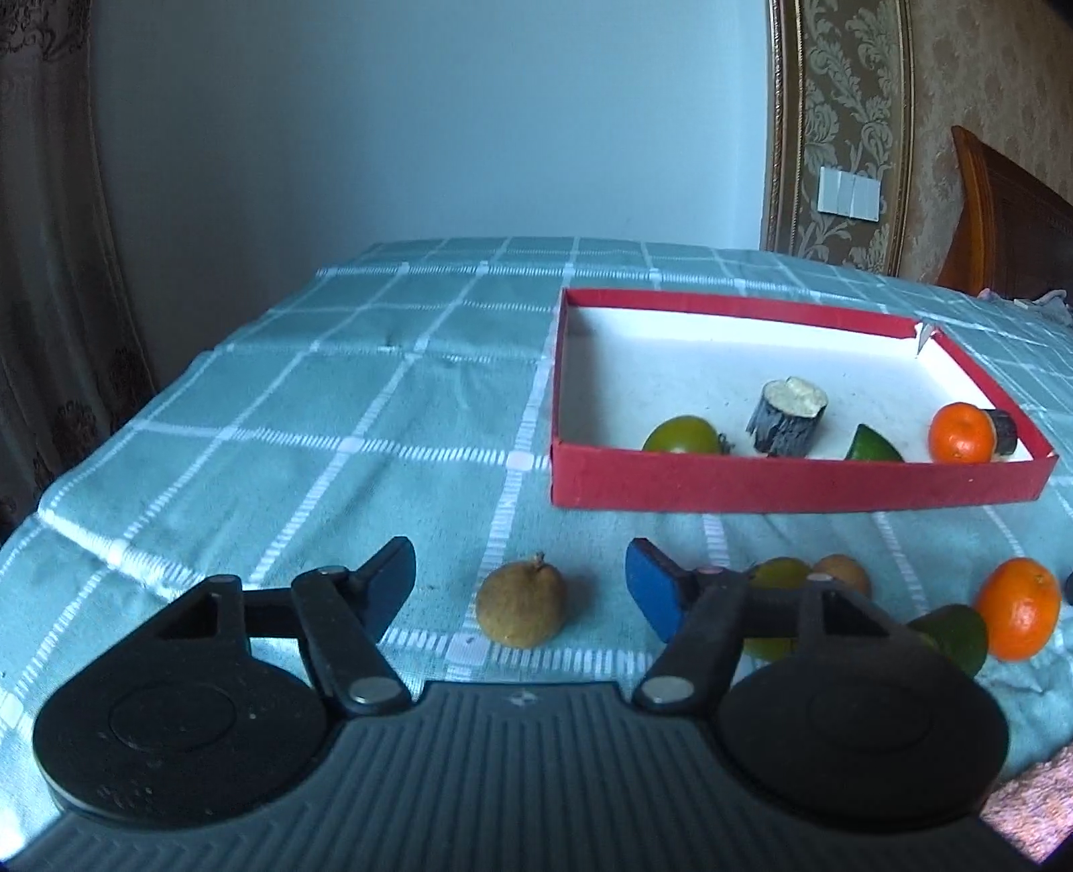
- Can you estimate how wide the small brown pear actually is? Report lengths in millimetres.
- 30mm.
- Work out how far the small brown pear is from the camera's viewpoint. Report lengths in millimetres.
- 146mm.
